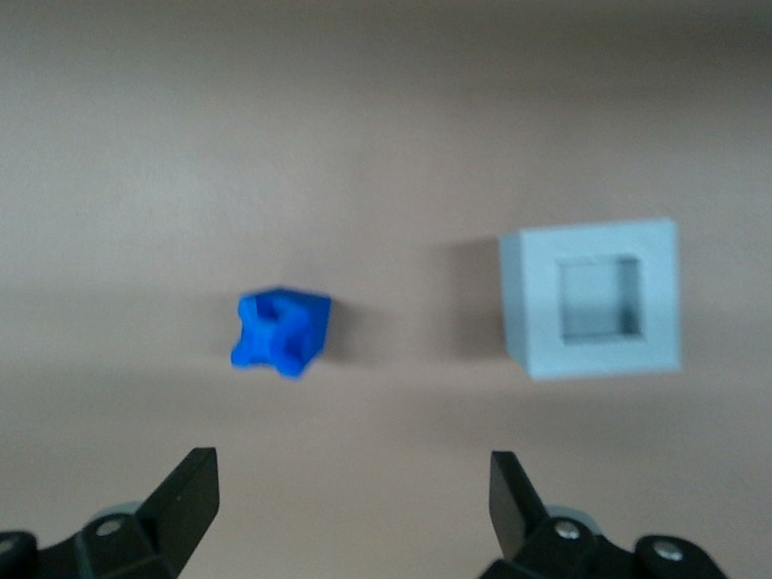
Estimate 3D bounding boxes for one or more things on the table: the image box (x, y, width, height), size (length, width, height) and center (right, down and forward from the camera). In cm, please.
1. blue plastic star block: [232, 287, 100, 92]; [4.8, 4.8, 8.7]; [-6.8, 2.5, 32.5] cm
2. light blue square block: [499, 218, 181, 162]; [9.6, 9.2, 7.8]; [13.2, 0.4, 31.9] cm

